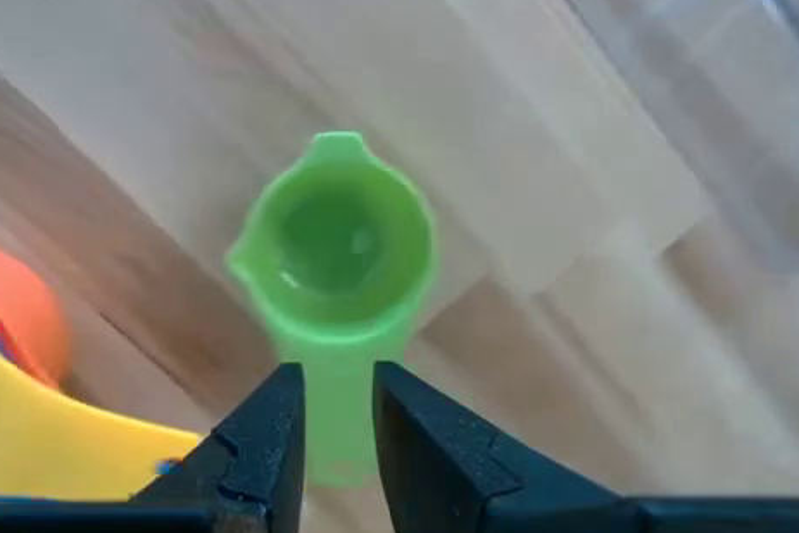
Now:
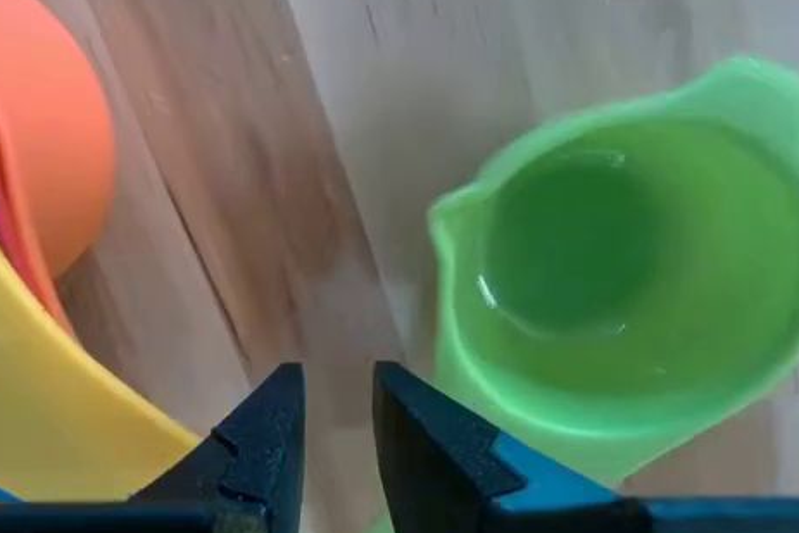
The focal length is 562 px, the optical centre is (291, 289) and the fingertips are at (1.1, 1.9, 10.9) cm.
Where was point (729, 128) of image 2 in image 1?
[338, 161]
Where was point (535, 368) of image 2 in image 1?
[337, 313]
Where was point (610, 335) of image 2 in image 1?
[370, 278]
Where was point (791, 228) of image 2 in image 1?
[396, 190]
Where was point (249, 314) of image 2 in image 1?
[186, 369]
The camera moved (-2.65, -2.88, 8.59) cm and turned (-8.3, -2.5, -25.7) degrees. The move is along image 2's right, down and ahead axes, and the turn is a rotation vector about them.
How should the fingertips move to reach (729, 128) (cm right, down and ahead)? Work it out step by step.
Same point in image 1: (338, 161)
Lens distortion: small
Without the rotation = (338, 161) rotated by (8.3, 2.5, 25.7) degrees = (436, 114)
Parallax in x = 436 - 729 = -293 px
Pixels from centre = 436 - 291 = 145 px
Depth = (focal length * move right - pixels from centre * move ahead) / parallax = (562 * (-2.65) - 145 * 8.59) / (-293) = (-1489.3 - 1245.55) / (-293) = -2734.85 / (-293) = 9.3 cm
Right of the camera = (x - centre x) * depth / focal length = (729 - 291) * 9.3 / 562 = 7.2 cm
Down from the camera = (y - centre y) * depth / focal length = (128 - 289) * 9.3 / 562 = -2.7 cm
Offset = (right, down, depth) - fingertips = (7.2, -2.7, 9.3) - (1.1, 1.9, 10.9) = (6.1, -4.6, -1.6) cm
Would the fingertips close on that exact spot? no
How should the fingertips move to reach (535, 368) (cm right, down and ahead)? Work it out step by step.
Same point in image 1: (337, 313)
Lens distortion: small
Without the rotation = (337, 313) rotated by (8.3, 2.5, 25.7) degrees = (364, 257)
Parallax in x = 364 - 535 = -171 px
Pixels from centre = 364 - 291 = 73 px
Depth = (focal length * move right - pixels from centre * move ahead) / parallax = (562 * (-2.65) - 73 * 8.59) / (-171) = (-1489.3 - 627.07) / (-171) = -2116.37 / (-171) = 12.4 cm
Right of the camera = (x - centre x) * depth / focal length = (535 - 291) * 12.4 / 562 = 5.4 cm
Down from the camera = (y - centre y) * depth / focal length = (368 - 289) * 12.4 / 562 = 1.7 cm
Offset = (right, down, depth) - fingertips = (5.4, 1.7, 12.4) - (1.1, 1.9, 10.9) = (4.3, -0.2, 1.5) cm
Would the fingertips close on that exact spot? maybe
